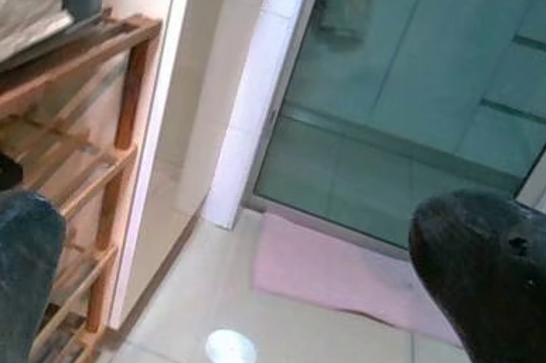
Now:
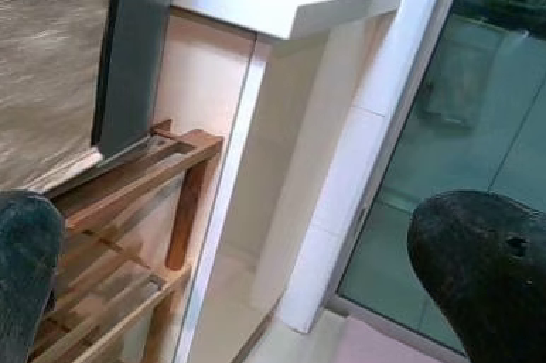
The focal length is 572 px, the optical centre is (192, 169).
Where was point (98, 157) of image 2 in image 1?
[67, 21]
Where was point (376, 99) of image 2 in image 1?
[282, 4]
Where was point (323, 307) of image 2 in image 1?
[242, 206]
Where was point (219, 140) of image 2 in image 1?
[159, 22]
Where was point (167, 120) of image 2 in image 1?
[109, 8]
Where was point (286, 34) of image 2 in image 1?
out of view
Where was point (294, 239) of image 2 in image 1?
[217, 138]
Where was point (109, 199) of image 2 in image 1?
[77, 63]
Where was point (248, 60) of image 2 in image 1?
out of view
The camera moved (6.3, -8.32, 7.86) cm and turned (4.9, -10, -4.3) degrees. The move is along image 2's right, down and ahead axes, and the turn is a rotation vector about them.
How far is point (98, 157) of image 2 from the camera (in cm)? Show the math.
In image 1: (67, 21)
Lens distortion: small
Without the rotation = (67, 21) rotated by (-4.9, 10, 4.3) degrees = (179, 70)
Disparity in y = 70 - 157 = -87 px
Pixels from centre = 70 - 169 = -99 px
Depth = (focal length * move down - pixels from centre * move ahead) / disparity = (572 * (-8.32) - (-99) * 7.86) / (-87) = (-4759.04 - (-778.14)) / (-87) = -3980.9 / (-87) = 45.8 cm
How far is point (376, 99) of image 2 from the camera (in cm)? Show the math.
In image 1: (282, 4)
Lens distortion: small
Without the rotation = (282, 4) rotated by (-4.9, 10, 4.3) degrees = (396, 61)
Disparity in y = 61 - 99 = -38 px
Pixels from centre = 61 - 169 = -108 px
Depth = (focal length * move down - pixels from centre * move ahead) / disparity = (572 * (-8.32) - (-108) * 7.86) / (-38) = (-4759.04 - (-848.88)) / (-38) = -3910.16 / (-38) = 102.9 cm
